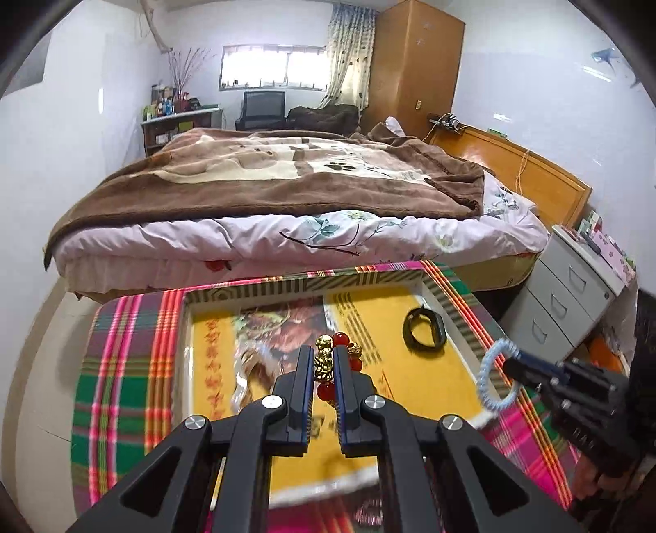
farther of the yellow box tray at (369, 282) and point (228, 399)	The yellow box tray at (369, 282)
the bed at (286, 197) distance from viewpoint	68.0 cm
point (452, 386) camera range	24.8 cm
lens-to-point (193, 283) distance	56.6 cm
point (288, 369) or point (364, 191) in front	Point (288, 369)
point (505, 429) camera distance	20.3 cm
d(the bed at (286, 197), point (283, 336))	51.4 cm
